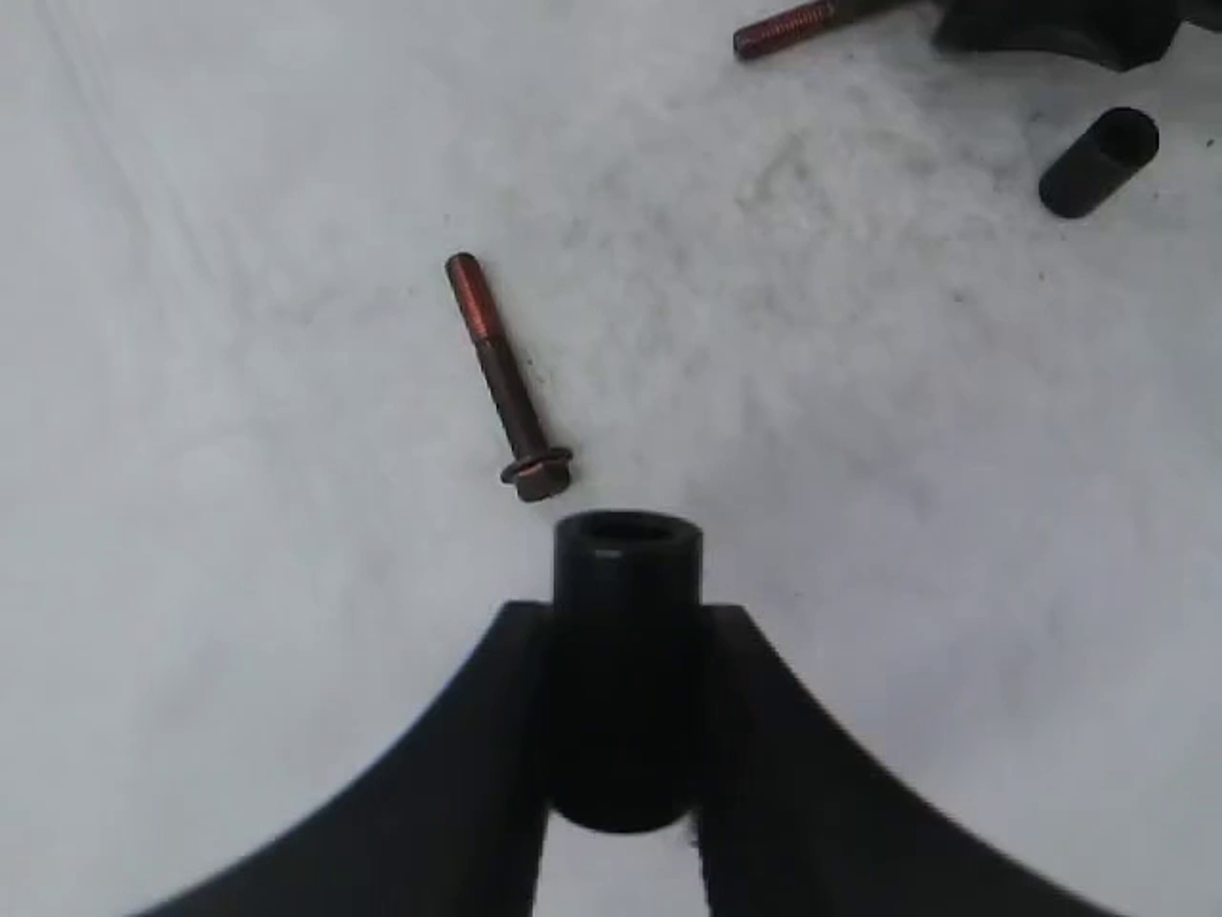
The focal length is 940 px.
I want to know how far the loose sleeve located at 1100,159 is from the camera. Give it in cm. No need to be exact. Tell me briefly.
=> Looks like 25 cm.
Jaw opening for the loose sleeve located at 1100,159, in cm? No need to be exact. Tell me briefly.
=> About 2 cm across.
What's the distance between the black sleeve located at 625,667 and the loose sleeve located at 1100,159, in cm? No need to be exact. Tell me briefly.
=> Looks like 22 cm.
